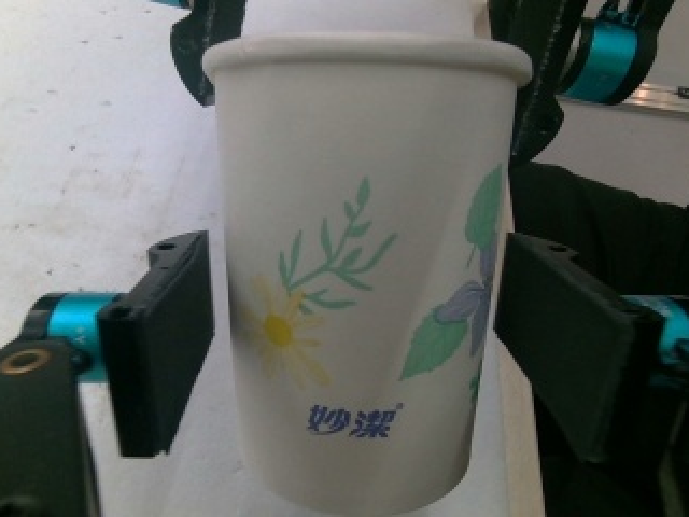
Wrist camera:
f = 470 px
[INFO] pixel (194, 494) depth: 15.0 centimeters
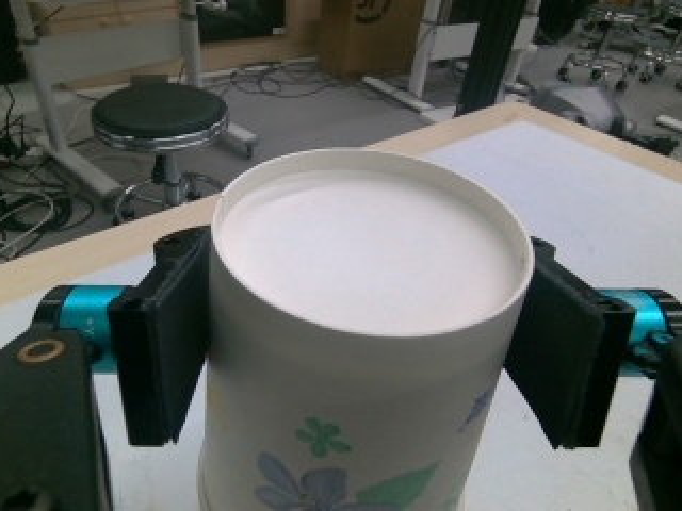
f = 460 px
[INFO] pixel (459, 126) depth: 63.1 centimeters
